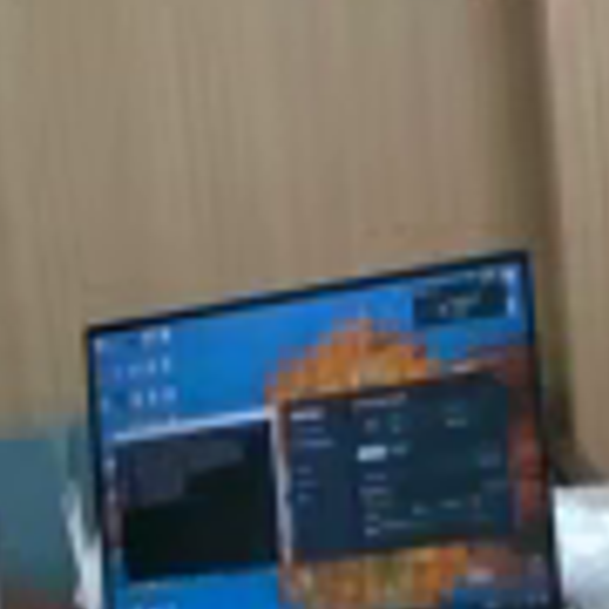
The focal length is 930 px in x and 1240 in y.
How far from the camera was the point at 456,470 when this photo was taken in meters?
1.060

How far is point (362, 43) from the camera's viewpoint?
274.5 centimetres

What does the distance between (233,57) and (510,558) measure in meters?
1.933

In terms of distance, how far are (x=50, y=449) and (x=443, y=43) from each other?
1424 mm

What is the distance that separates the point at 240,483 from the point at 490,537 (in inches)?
11.74

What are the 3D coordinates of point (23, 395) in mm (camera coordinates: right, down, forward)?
(-835, 207, 2828)

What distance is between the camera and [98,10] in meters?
2.768

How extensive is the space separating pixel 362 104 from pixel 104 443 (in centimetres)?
175.5

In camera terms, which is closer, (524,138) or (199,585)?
(199,585)

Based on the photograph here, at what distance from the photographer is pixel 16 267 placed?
281.2cm

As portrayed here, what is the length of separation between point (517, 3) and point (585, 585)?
188.5cm

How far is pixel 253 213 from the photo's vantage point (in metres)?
2.782

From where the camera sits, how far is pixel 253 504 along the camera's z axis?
3.630 feet

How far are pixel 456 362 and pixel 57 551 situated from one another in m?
1.804

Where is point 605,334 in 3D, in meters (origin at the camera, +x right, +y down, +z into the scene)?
(0.832, 0.064, 2.511)

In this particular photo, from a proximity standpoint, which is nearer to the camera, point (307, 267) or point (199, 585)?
point (199, 585)

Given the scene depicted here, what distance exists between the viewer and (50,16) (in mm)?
2774

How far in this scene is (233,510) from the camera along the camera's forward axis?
111.1cm

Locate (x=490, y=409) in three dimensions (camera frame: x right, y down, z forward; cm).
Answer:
(21.4, 9.1, 105.5)

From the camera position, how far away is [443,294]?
3.514 feet

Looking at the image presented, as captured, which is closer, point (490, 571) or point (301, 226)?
point (490, 571)
